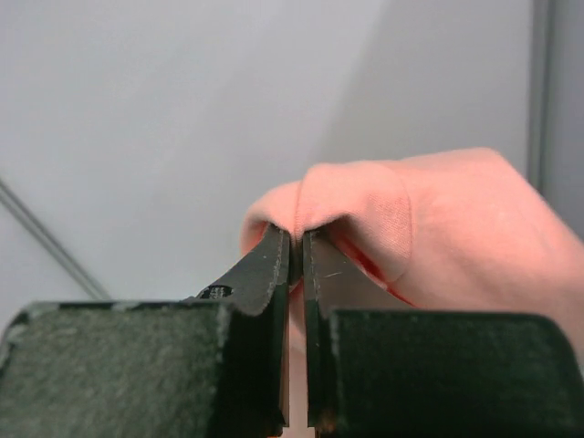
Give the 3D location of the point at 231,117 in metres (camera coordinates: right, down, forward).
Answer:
(-0.111, -0.179, 0.612)

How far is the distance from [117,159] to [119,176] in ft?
0.12

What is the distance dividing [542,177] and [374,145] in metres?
0.34

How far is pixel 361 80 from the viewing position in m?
0.64

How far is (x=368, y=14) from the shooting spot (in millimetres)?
582

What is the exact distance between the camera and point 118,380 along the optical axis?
3.7 centimetres

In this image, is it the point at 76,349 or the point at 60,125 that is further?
the point at 60,125

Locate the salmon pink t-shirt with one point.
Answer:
[429,219]

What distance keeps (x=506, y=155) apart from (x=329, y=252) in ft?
2.41

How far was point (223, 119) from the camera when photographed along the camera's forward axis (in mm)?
615

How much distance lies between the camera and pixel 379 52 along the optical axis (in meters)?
0.61

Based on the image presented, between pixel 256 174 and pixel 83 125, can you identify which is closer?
pixel 83 125

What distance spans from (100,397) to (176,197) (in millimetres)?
701

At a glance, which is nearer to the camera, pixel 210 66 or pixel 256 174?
pixel 210 66

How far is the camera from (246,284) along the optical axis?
0.08 metres

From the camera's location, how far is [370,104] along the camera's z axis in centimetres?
66.1

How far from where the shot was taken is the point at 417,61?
2.027 feet

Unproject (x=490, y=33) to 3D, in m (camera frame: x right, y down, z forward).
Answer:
(0.324, -0.314, 0.589)
